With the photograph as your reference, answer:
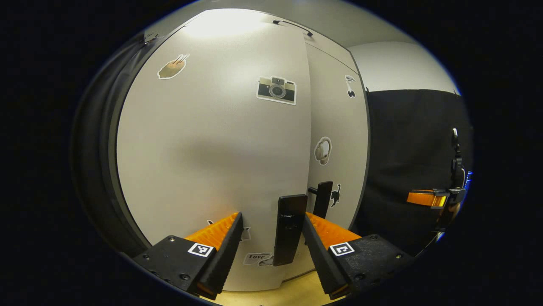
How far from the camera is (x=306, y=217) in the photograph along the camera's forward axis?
12.3cm

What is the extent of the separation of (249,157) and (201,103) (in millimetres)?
71

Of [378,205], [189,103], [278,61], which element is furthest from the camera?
[378,205]

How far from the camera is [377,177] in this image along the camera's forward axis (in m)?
0.61

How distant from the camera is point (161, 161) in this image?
92 mm

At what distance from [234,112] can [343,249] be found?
0.14m

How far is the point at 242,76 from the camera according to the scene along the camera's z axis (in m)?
0.11

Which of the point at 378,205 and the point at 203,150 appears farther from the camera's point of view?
the point at 378,205

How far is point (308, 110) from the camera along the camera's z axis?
0.450 ft

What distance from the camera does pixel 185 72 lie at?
90 millimetres

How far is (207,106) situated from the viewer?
0.339 feet

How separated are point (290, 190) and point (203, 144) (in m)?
0.10

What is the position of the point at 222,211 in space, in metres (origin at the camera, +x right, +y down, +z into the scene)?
(-0.047, 0.061, 0.115)

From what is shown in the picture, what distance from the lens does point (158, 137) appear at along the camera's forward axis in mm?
89

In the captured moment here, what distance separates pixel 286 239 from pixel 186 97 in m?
0.20

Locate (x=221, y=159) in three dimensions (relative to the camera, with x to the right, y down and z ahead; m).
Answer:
(-0.044, 0.003, 0.112)

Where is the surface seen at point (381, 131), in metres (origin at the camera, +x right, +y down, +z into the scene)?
(0.658, -0.169, 0.606)

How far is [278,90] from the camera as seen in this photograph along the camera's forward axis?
0.12m

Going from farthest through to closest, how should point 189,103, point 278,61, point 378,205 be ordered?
point 378,205 > point 278,61 > point 189,103

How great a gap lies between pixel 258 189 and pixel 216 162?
4.8cm

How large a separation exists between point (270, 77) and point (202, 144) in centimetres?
10.1

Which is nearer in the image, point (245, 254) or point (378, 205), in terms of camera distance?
point (245, 254)

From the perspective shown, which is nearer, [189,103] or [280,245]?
[189,103]
